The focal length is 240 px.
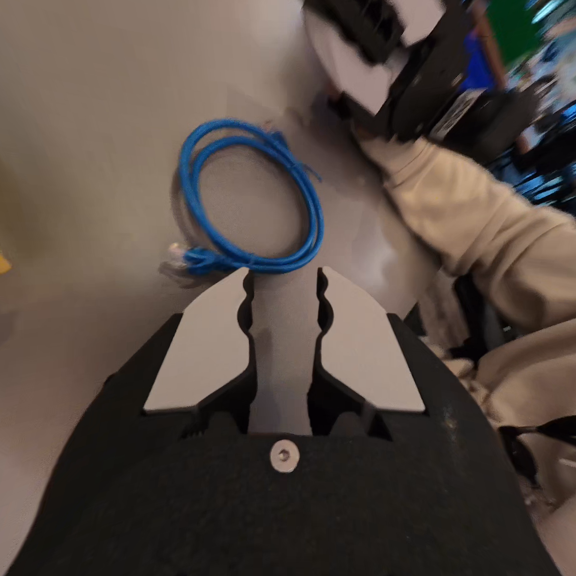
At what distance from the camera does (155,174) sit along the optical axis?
161 millimetres

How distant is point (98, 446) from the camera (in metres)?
0.054

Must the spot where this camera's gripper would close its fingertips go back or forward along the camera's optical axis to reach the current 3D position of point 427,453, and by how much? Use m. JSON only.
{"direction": "back", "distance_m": 0.090}

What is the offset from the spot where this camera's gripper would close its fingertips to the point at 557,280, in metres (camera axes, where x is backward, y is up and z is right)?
(-0.176, 0.000, 0.357)

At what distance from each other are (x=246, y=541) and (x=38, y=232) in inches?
6.28

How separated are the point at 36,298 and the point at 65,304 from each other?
0.011 meters

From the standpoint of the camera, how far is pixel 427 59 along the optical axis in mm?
194

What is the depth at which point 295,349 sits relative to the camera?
0.197m

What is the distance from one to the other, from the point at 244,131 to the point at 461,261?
37.5 cm

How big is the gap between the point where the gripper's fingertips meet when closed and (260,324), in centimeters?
5.8

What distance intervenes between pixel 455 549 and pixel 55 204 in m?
0.194

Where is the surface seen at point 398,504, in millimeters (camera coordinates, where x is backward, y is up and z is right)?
(-43, -38, 19)

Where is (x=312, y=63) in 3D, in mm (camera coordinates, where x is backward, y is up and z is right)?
(-303, 282, 31)

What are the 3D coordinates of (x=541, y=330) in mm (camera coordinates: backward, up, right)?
(-317, -55, 332)

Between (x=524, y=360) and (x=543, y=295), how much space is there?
3.58 inches

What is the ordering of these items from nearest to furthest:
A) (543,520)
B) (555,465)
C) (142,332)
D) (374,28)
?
(142,332), (374,28), (543,520), (555,465)

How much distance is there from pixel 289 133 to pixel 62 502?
11.36 inches

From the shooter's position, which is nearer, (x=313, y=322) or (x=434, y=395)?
(x=434, y=395)

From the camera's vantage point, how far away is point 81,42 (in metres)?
0.151

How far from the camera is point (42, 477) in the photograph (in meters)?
0.105

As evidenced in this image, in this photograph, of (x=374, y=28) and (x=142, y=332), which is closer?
(x=142, y=332)

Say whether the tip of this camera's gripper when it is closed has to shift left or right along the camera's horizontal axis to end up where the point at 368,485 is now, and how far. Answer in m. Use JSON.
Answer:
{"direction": "right", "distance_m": 0.016}

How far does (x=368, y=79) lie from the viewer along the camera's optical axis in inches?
7.70

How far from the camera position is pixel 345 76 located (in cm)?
18.9

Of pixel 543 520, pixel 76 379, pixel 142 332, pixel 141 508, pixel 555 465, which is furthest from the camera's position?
pixel 555 465

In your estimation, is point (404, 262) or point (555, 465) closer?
point (555, 465)

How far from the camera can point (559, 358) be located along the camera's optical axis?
0.902 feet
